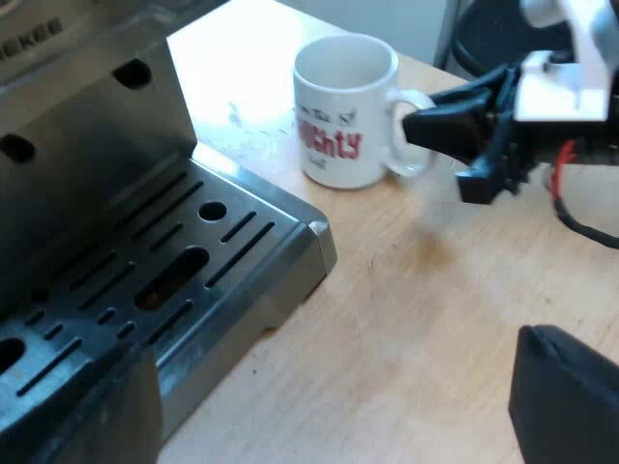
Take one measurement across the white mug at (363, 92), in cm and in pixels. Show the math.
Physical span: about 11.7 cm
Endpoints: (360, 35), (369, 183)
Span in pixels = sqrt((369 - 360)^2 + (183 - 35)^2) = 148 px
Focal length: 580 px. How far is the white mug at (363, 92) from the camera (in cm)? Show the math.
Depth = focal length * physical span / span in pixels = 580 * 11.7 / 148 = 45.9 cm
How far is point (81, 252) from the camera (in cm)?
36.8
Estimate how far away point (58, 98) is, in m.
0.190
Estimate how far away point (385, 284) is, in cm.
43.4
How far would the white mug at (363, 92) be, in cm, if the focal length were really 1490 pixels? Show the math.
Depth = focal length * physical span / span in pixels = 1490 * 11.7 / 148 = 117.8 cm
